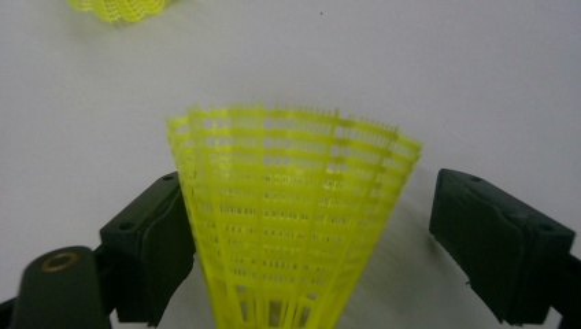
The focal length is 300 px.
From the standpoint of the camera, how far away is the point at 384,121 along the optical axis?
0.12m

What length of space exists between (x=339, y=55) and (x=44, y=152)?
0.428ft

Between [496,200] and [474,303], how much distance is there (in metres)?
0.05

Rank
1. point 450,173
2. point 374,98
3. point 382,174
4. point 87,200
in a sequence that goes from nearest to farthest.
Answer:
point 382,174, point 450,173, point 87,200, point 374,98

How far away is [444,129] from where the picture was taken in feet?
0.40

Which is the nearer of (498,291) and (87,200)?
(498,291)

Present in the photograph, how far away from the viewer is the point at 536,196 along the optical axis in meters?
0.11

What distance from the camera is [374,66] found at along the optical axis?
0.14m

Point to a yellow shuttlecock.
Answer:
(288, 226)

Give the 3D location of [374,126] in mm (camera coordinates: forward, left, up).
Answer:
(120, -34, 15)

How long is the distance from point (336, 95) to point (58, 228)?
117 millimetres

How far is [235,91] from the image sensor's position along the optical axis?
130 mm

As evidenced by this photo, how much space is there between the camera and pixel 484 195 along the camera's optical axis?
7.0 centimetres

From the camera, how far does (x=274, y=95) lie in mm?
129

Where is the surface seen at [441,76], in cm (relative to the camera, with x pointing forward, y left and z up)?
(13.4, -6.9, 4.0)

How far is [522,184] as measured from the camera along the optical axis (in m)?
0.11

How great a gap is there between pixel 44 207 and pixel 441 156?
0.493 ft

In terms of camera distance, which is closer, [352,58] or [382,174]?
[382,174]
